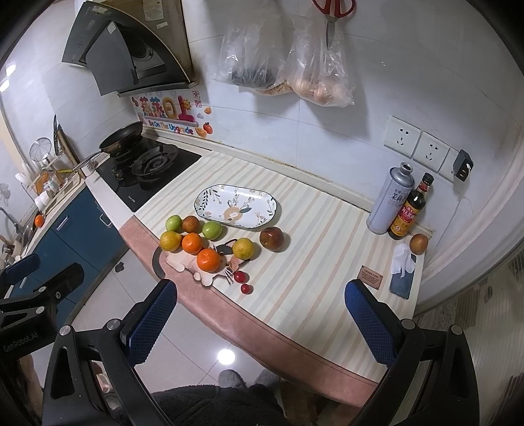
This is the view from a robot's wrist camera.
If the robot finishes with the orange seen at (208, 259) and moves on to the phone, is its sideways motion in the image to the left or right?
Right.
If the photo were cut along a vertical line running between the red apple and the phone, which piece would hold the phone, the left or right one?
Right.
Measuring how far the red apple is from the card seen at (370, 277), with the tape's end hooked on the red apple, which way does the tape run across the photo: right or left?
Right.
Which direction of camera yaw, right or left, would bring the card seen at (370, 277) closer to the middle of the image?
Right.
